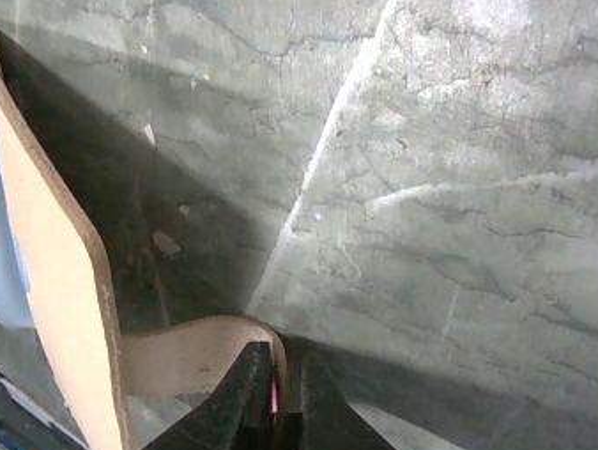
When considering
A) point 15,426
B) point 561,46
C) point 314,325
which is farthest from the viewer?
point 15,426

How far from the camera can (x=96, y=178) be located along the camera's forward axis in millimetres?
169

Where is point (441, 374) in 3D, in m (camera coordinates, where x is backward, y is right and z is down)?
(-0.126, 0.026, 0.028)

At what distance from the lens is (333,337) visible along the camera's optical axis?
0.141m

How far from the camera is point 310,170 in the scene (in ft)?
0.401

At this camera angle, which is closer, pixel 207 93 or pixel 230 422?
pixel 230 422

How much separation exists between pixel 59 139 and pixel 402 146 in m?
0.098

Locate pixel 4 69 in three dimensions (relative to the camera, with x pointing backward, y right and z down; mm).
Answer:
(-171, -71, -37)

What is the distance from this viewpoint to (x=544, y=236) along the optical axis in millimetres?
99

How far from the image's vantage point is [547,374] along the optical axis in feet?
0.362

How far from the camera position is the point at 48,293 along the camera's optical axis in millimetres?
170

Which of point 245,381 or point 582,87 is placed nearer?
point 582,87

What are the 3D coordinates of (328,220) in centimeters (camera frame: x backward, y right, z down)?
(-12.5, 0.5, -0.1)

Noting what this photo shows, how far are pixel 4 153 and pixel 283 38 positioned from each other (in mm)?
87

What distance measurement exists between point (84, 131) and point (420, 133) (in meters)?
0.090

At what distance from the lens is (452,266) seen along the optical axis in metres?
0.112

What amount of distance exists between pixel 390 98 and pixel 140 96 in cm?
5.9

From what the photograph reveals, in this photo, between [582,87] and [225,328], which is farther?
[225,328]

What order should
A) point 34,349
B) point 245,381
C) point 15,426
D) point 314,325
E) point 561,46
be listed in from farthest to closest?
point 15,426 → point 34,349 → point 314,325 → point 245,381 → point 561,46

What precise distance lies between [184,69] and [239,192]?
0.025 metres

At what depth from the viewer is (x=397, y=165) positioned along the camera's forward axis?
0.359 feet

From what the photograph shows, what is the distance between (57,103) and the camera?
164 millimetres
